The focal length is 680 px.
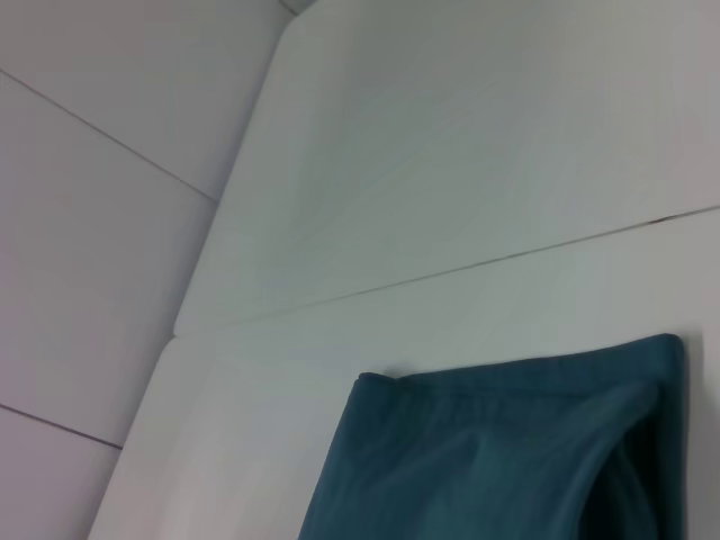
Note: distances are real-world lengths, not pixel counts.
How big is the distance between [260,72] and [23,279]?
1.642 feet

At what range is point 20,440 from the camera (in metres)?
0.83

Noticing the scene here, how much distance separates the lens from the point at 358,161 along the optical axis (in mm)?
763

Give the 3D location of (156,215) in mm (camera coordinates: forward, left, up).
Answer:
(973, 298, 82)

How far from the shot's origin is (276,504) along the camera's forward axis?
1.928ft

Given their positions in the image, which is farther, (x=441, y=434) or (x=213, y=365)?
(x=213, y=365)

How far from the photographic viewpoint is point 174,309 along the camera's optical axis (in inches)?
38.03

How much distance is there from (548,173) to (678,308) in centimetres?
16.7

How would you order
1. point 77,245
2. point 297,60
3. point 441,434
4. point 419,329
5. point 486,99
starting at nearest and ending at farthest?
point 441,434 → point 419,329 → point 486,99 → point 77,245 → point 297,60

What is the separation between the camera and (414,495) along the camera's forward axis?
1.552ft

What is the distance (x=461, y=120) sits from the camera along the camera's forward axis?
0.65 m

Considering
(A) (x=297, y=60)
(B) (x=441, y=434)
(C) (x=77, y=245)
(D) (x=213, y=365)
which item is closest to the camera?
(B) (x=441, y=434)

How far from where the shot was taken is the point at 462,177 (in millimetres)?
602

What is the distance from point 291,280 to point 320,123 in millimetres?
249

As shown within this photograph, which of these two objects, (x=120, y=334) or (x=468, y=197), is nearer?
(x=468, y=197)

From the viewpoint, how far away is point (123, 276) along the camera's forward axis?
0.93 meters

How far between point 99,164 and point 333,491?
60.8cm

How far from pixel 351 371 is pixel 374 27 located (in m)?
0.51

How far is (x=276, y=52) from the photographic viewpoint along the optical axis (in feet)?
3.76

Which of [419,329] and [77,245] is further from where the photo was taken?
[77,245]

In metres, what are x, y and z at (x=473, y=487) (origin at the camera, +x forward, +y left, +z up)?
(0.437, -0.068, -0.137)

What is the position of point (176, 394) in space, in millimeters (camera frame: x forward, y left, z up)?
(842, 235, -149)

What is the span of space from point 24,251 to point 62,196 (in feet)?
0.29
